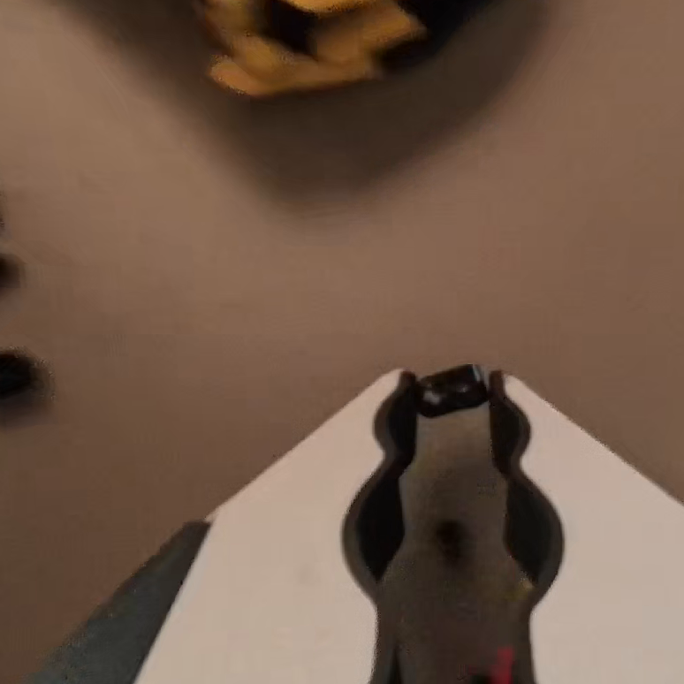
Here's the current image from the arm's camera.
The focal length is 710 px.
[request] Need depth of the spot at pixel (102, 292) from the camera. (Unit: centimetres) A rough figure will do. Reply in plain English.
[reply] The z-distance from the camera to the spot at pixel (102, 292) is 19cm.
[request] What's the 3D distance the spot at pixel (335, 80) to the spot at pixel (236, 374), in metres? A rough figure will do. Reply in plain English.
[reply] The distance from the spot at pixel (335, 80) to the spot at pixel (236, 374) is 0.08m.
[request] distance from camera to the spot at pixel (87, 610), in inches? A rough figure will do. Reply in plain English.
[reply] The estimated depth of the spot at pixel (87, 610) from the camera is 6in.
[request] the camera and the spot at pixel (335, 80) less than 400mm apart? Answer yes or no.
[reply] yes
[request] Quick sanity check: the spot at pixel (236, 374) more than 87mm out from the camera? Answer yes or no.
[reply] yes
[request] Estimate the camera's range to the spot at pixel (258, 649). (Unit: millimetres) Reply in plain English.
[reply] The estimated depth of the spot at pixel (258, 649) from the camera is 75mm.
